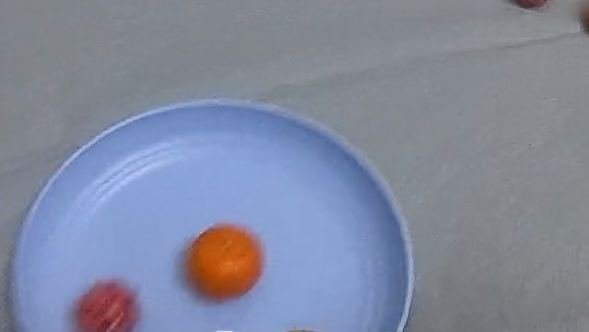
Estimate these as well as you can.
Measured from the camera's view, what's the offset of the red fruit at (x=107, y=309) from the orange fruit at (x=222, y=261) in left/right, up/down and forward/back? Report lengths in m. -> 0.054 left, then 0.022 down, then 0.014 back
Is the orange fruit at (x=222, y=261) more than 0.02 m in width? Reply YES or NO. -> YES
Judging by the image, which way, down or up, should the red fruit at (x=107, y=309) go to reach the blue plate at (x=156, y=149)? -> up
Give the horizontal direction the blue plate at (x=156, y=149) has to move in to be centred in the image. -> right
